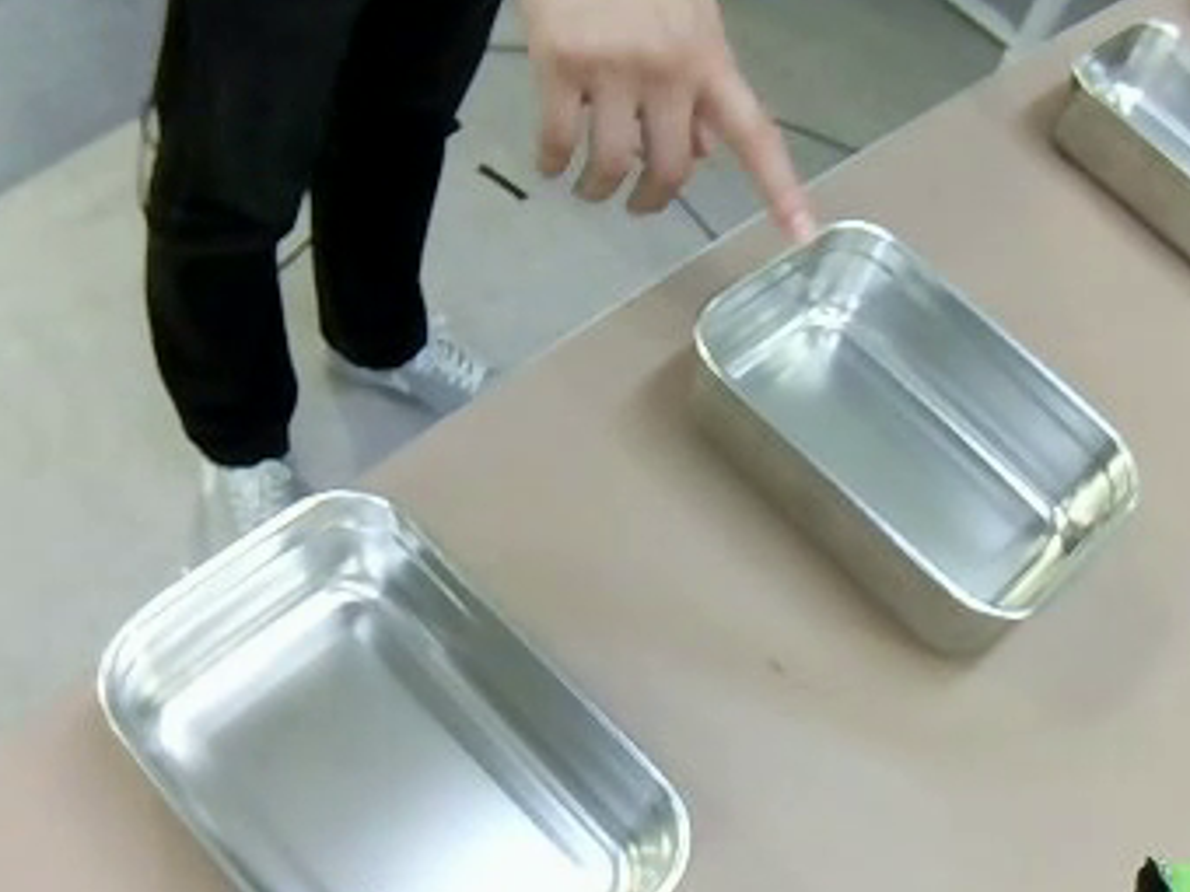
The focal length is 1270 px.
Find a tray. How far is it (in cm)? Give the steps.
Location: (904, 432)
Edge pixels: (746, 280), (1065, 580)
Span in pixels = √((1065 - 746)² + (580 - 280)²) = 438 px
True span ≈ 18.9 cm
Distance from the camera = focal length · true span / span in pixels = 1270 · 18.9 / 438 = 54.8 cm
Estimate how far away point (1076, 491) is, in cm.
56.1
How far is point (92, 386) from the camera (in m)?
1.517
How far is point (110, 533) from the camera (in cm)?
143.5
